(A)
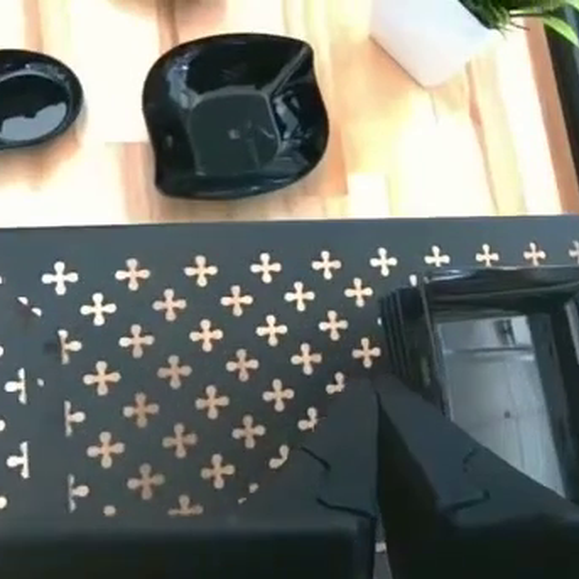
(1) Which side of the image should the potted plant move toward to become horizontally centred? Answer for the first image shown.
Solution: left
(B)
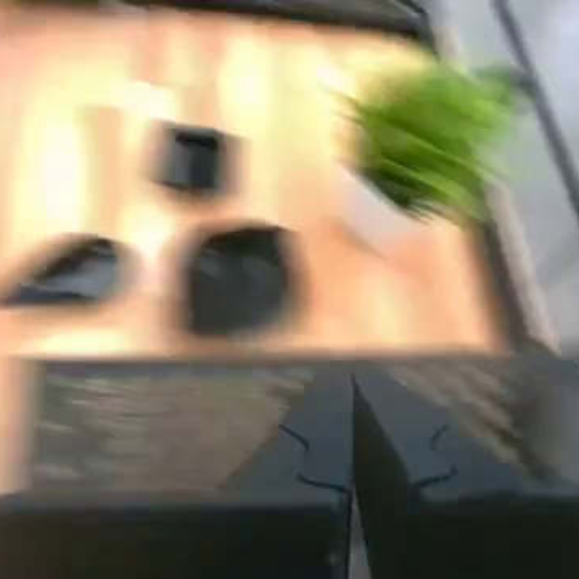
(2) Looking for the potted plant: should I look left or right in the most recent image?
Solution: right
